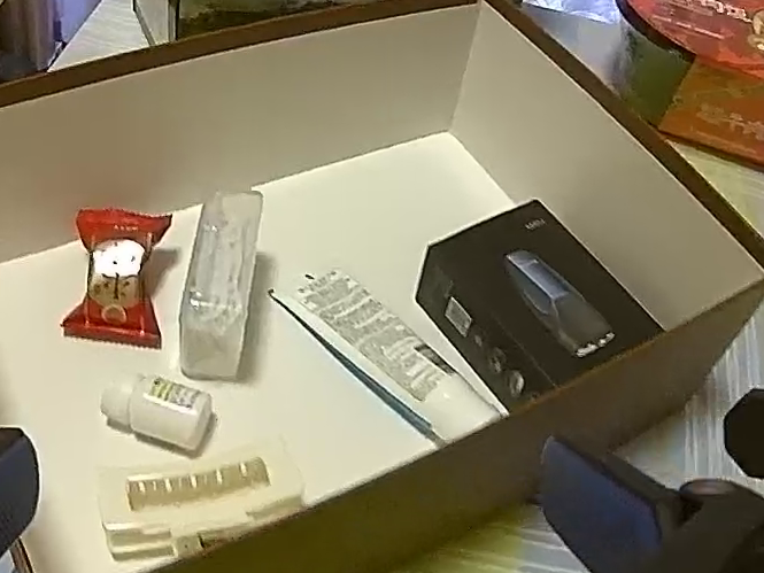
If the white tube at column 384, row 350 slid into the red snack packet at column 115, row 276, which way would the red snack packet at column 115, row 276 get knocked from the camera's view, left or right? left
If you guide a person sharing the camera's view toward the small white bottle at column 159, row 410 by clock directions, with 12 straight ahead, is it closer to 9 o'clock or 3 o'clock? 9 o'clock
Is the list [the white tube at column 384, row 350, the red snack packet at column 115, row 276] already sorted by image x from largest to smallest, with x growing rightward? yes
